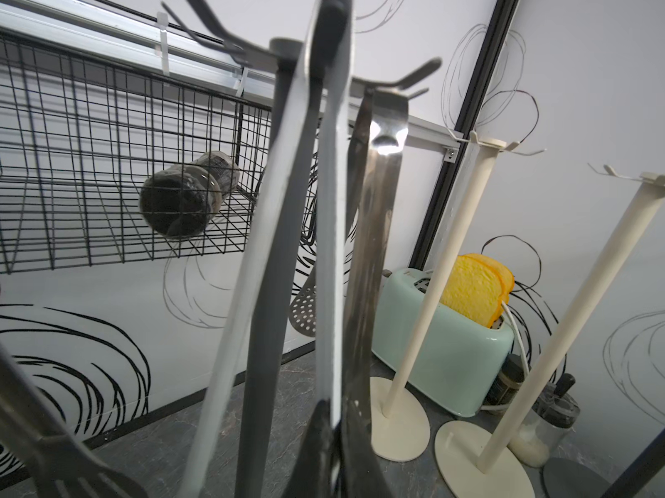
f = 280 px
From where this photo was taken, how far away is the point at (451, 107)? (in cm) 59.5
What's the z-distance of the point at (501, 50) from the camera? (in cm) 57.6
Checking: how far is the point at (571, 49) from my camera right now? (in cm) 49.7
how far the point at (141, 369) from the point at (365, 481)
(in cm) 43.4
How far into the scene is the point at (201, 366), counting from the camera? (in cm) 44.3
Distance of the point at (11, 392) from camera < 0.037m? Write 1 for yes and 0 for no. 0
